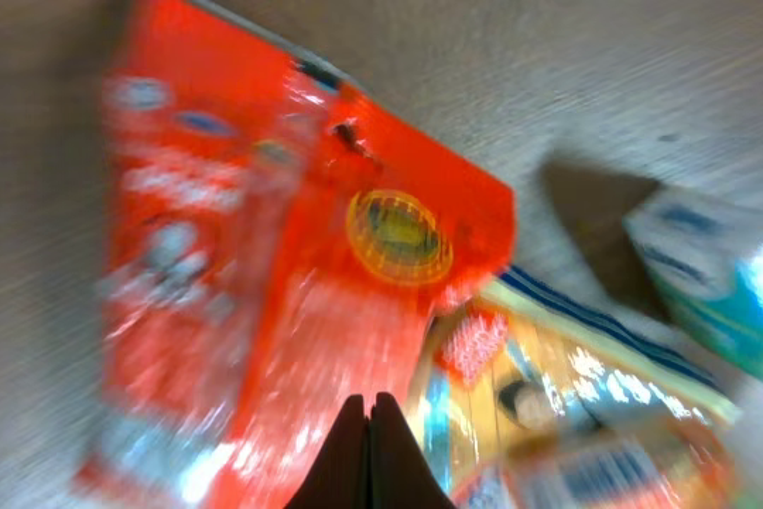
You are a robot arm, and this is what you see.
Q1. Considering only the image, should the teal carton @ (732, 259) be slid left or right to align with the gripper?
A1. left

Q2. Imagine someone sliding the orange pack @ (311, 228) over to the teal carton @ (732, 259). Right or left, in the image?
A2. right

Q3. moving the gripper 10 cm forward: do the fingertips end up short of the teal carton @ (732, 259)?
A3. No

